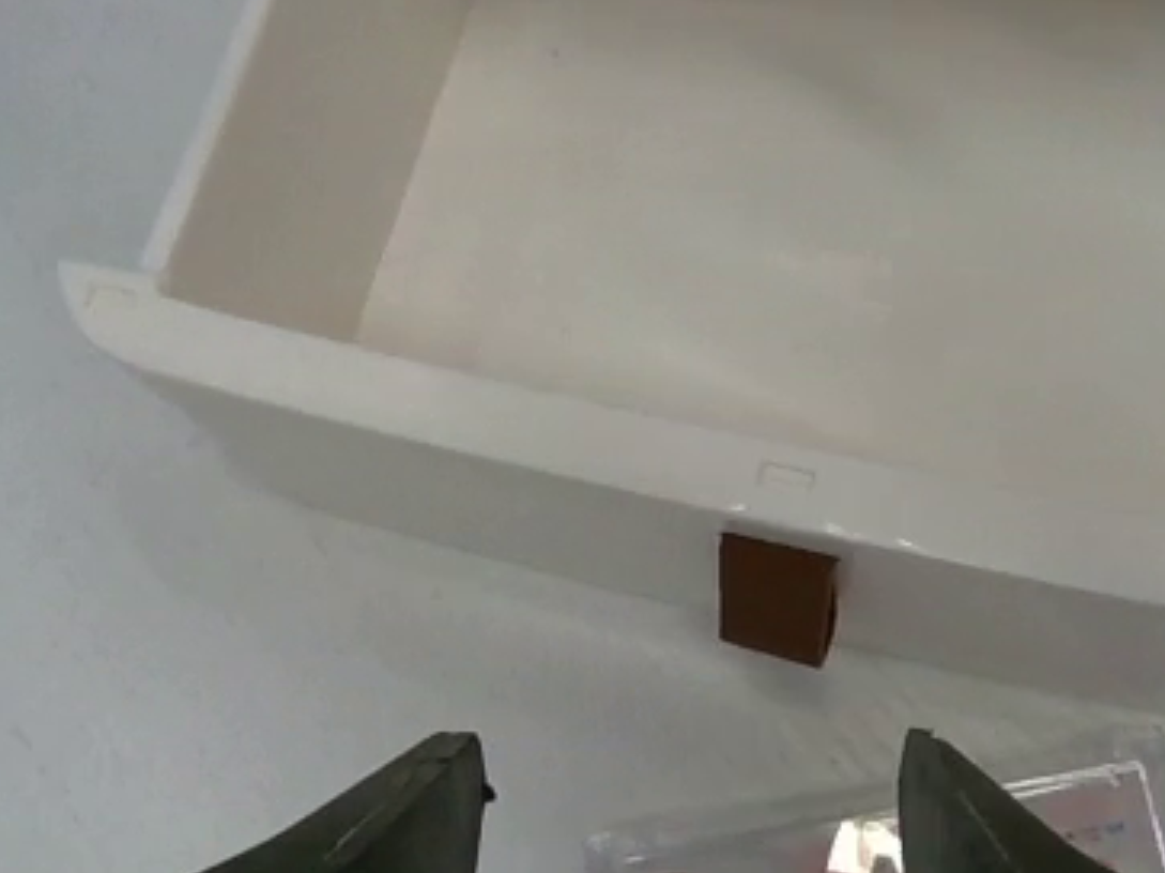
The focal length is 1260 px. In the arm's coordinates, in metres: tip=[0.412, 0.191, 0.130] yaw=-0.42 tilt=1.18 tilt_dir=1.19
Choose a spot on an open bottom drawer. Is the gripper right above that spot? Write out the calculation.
Open bottom drawer: pixel (996, 226)
Where the gripper would land: (758, 866)
Gap right in the picture ≈ 0.055 m
Gap up in the picture ≈ 0.143 m
Picture right, in the arm's axes = (cos(yaw), sin(yaw)) = (cos(-0.42), sin(-0.42)) = (0.913, -0.408)
Picture up, in the arm's axes = (-sin(yaw), cos(yaw)) = (0.408, 0.913)
Move = gap right × picture right + gap up × picture up = 0.055 × (0.913, -0.408) + 0.143 × (0.408, 0.913) = (0.109, 0.108) m
Goal = tip + move = (0.412, 0.191) + (0.109, 0.108) = (0.521, 0.299) m
Distance to move = √(0.109² + 0.108²) = 0.153 m
Lined up (within 0.02 m)? 0.153 ≥ 0.02, so no
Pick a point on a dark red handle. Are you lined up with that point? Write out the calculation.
Dark red handle: pixel (778, 598)
Where the gripper would land: (758, 866)
Gap right in the picture ≈ 0.008 m
Gap up in the picture ≈ 0.042 m
Picture right, in the arm's axes = (cos(yaw), sin(yaw)) = (cos(-0.42), sin(-0.42)) = (0.913, -0.408)
Picture up, in the arm's axes = (-sin(yaw), cos(yaw)) = (0.408, 0.913)
Move = gap right × picture right + gap up × picture up = 0.008 × (0.913, -0.408) + 0.042 × (0.408, 0.913) = (0.024, 0.035) m
Goal = tip + move = (0.412, 0.191) + (0.024, 0.035) = (0.436, 0.226) m
Distance to move = √(0.024² + 0.035²) = 0.042 m
Lined up (within 0.02 m)? 0.042 ≥ 0.02, so no
